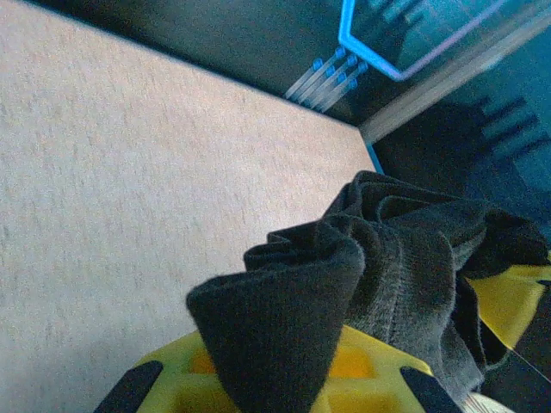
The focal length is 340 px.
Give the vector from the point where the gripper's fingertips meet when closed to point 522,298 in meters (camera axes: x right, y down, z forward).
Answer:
(0.110, 0.007, 0.057)

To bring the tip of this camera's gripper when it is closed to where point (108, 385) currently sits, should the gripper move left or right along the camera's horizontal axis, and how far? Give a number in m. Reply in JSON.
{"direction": "left", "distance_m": 0.131}

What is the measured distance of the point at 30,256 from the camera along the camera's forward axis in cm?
26.1

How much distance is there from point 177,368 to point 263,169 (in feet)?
1.47

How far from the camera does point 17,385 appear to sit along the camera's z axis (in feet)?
0.74

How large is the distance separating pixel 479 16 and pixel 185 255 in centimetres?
65.1

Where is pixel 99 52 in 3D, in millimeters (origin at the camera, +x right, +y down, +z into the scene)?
(-210, -183, 395)

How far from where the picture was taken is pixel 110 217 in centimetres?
31.7

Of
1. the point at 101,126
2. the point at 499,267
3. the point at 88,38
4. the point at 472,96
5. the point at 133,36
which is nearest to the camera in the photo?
the point at 499,267

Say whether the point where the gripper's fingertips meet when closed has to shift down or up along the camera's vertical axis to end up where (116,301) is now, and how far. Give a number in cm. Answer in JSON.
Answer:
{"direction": "down", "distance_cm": 4.9}

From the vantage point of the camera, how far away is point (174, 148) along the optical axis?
407mm

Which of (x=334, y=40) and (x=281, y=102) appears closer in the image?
(x=334, y=40)

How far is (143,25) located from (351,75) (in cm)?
38.4

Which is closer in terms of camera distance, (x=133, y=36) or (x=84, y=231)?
(x=84, y=231)

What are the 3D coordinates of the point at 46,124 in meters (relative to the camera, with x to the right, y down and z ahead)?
(-0.218, -0.078, 0.315)

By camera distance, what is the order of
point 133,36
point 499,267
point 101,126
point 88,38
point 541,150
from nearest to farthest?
point 499,267
point 101,126
point 88,38
point 133,36
point 541,150

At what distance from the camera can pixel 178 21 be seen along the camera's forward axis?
0.45 m

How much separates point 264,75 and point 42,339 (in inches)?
19.71

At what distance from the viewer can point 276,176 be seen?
20.30 inches

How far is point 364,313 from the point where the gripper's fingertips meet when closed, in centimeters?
3.1

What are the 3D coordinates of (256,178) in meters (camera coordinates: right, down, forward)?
(-0.028, -0.039, 0.481)

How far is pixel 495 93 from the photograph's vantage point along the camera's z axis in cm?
65.4

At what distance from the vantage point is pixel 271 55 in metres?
0.55

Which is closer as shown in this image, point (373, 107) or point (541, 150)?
point (541, 150)

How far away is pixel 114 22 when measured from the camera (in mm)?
429

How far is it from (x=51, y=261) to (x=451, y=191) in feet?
2.33

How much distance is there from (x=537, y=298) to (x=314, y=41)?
0.51 m
